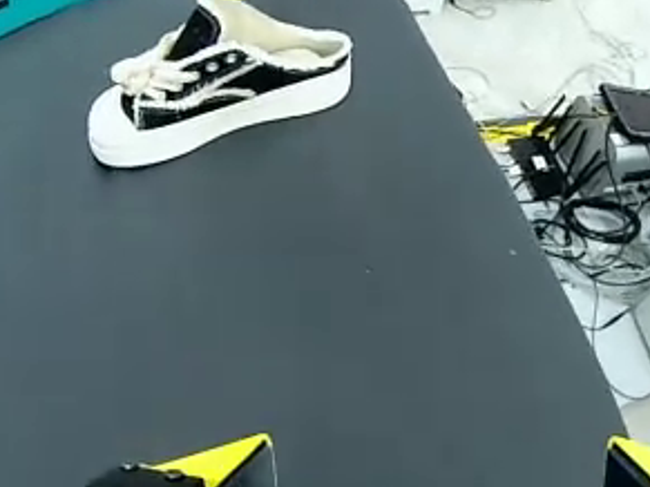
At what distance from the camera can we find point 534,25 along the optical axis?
1.744m

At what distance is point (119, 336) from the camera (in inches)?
13.68

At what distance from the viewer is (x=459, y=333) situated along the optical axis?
0.337 m

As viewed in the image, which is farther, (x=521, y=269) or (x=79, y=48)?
(x=79, y=48)

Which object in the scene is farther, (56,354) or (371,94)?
(371,94)

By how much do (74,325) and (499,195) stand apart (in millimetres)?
383

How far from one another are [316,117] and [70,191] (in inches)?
9.99

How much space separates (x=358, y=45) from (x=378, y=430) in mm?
397

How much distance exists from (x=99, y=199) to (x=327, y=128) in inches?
8.89

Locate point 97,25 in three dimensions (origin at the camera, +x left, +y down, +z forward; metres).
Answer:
(0.333, -0.297, 0.553)

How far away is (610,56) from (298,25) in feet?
5.904

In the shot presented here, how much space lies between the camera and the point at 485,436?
0.982 ft

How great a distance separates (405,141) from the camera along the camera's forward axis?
426mm

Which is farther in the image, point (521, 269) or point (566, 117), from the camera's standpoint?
point (566, 117)

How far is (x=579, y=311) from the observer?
1.023m

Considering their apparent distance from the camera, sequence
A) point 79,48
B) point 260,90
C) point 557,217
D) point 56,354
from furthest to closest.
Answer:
point 557,217 → point 79,48 → point 260,90 → point 56,354

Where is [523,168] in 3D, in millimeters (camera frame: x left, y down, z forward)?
(-545, -218, 1226)

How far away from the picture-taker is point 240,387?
0.325 meters

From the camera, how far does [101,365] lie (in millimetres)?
336

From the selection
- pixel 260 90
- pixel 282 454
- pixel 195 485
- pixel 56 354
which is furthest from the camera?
pixel 260 90

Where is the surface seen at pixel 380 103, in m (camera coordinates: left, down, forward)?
(-0.050, -0.138, 0.451)

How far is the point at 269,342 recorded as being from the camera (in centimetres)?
34.0

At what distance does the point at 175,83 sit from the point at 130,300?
17.8 cm
